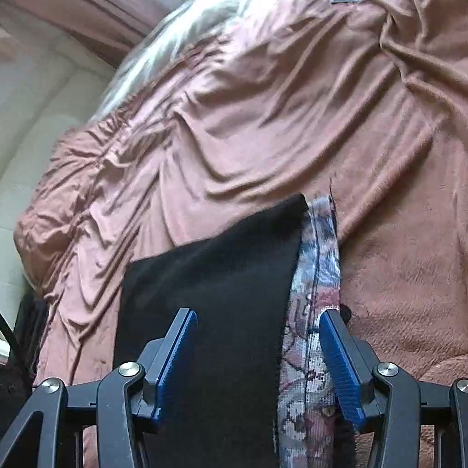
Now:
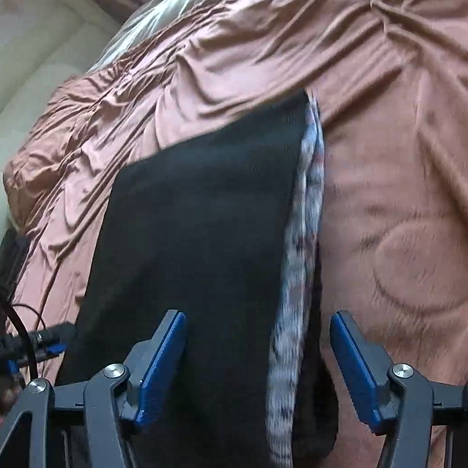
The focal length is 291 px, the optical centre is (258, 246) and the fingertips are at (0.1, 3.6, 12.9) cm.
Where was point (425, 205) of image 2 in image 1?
[466, 338]
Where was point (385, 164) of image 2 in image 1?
[422, 288]
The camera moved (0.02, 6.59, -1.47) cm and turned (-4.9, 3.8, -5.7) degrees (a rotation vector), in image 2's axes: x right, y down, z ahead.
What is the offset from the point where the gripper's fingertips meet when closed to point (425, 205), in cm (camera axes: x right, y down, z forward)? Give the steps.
Same point in image 1: (466, 338)
Lens distortion: too large to triangulate
Depth: about 13.3 cm
Right of the camera: about 8.8 cm
Down from the camera: about -2.1 cm
Offset = (right, down, depth) - fingertips = (8.8, -2.1, 13.3) - (0.1, 3.6, 12.9) = (8.7, -5.7, 0.4) cm
If I closed now, would that point be between the fingertips? no
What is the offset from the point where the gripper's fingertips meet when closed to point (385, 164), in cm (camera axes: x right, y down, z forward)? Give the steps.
Same point in image 1: (422, 288)
Lens distortion: too large to triangulate
Depth: about 15.6 cm
Right of the camera: about 7.5 cm
Down from the camera: about -4.8 cm
Offset = (right, down, depth) - fingertips = (7.5, -4.8, 15.6) - (0.1, 3.6, 12.9) = (7.4, -8.4, 2.7) cm
If I closed now, would that point be between the fingertips? no
